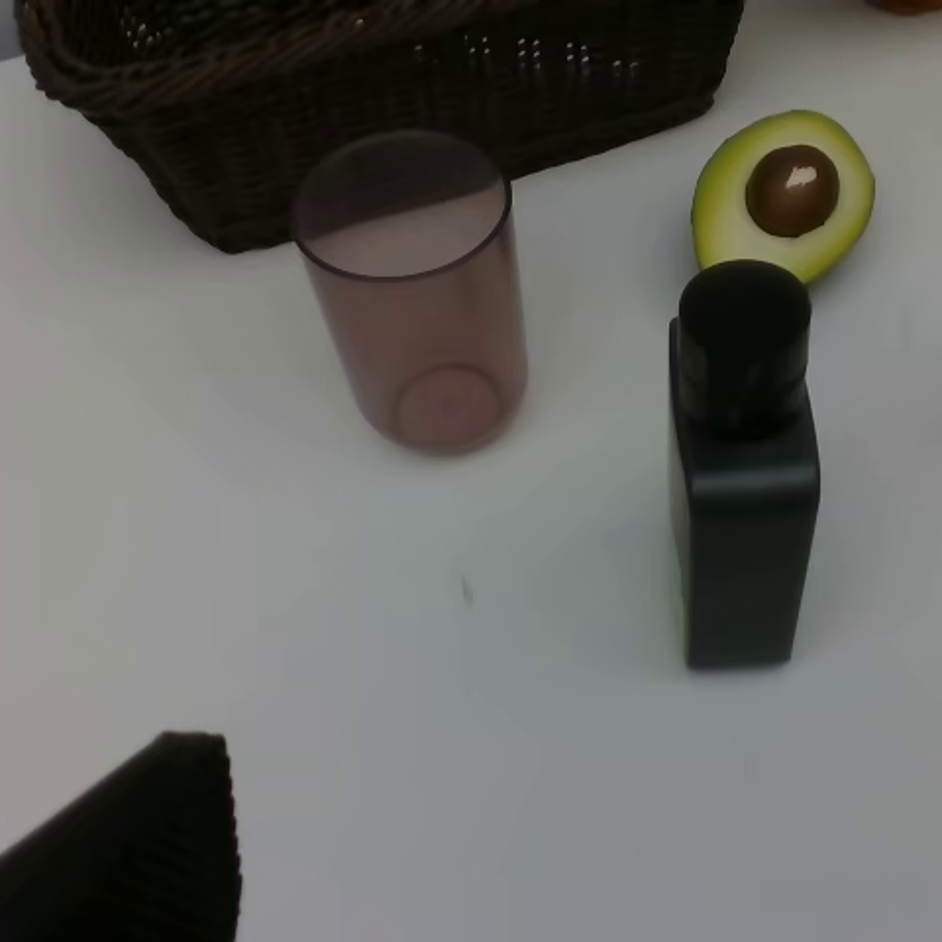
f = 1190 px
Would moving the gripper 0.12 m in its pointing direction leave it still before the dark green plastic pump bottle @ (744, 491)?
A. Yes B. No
A. Yes
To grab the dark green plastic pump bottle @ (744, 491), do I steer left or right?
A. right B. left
A. right
